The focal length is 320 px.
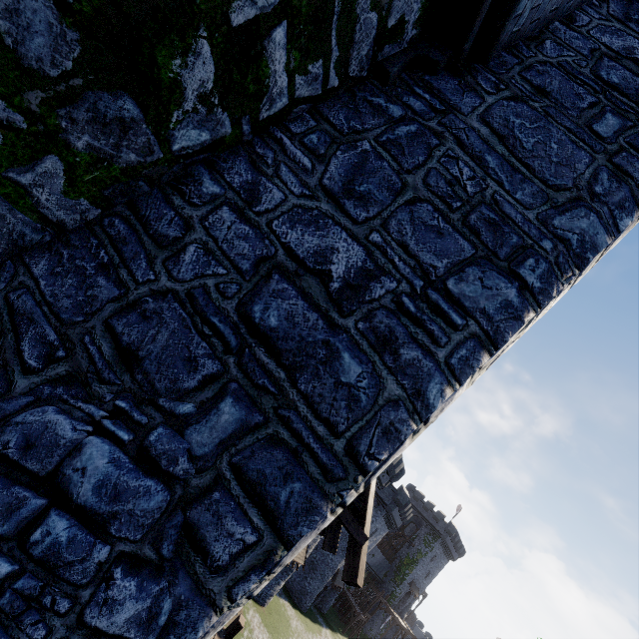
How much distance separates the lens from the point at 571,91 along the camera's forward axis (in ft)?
11.9

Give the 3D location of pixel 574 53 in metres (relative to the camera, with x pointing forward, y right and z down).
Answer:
(3.89, 3.10, -3.24)

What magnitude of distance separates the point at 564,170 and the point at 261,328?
3.39 metres

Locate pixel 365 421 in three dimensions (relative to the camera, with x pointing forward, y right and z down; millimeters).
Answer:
(2225, 323, 713)

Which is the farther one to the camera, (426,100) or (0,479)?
(426,100)

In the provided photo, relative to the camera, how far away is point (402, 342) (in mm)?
2445

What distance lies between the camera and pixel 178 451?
2.05 metres

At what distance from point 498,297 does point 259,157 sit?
2.45 metres

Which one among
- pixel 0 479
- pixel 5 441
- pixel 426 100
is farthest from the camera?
pixel 426 100

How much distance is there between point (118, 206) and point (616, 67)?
579cm

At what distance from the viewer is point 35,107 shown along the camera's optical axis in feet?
6.05

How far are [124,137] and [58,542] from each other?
2.54 metres

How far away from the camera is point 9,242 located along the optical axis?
7.63 feet

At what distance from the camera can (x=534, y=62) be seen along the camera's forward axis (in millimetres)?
3764

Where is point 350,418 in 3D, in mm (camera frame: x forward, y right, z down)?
(2225, 219, 692)

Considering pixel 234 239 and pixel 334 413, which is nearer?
pixel 334 413

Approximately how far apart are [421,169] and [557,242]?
1.40 m

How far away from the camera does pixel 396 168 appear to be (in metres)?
3.04

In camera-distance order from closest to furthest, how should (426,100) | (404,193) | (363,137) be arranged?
(404,193) < (363,137) < (426,100)

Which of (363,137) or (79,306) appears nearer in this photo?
(79,306)

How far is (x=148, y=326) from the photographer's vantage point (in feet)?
7.66

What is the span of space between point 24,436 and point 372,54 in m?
4.27

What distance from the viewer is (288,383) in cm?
227
